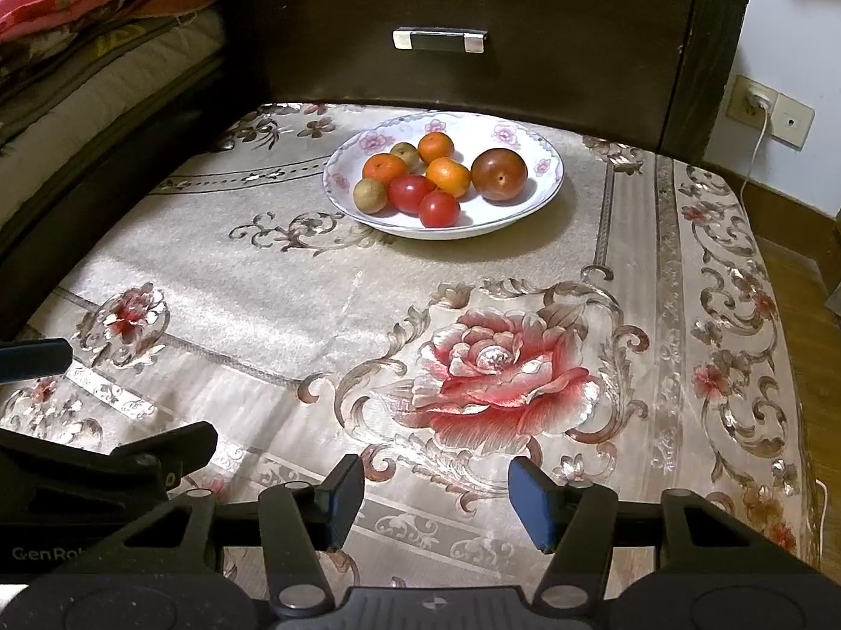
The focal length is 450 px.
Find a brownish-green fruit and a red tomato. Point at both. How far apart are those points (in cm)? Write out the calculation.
Brownish-green fruit: at (499, 172), depth ≈ 29.2 cm
Red tomato: at (439, 210), depth ≈ 28.1 cm
Gap across the image ≈ 5.4 cm
Depth gap = 29.2 - 28.1 = 1.1 cm
Distance = sqrt(gap across the image^2 + depth gap^2) = sqrt(5.4^2 + 1.1^2) = 5.5 cm
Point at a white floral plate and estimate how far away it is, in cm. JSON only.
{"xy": [472, 134], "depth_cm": 36.1}
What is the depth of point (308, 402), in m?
0.232
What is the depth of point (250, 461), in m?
0.211
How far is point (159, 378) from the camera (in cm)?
24.1
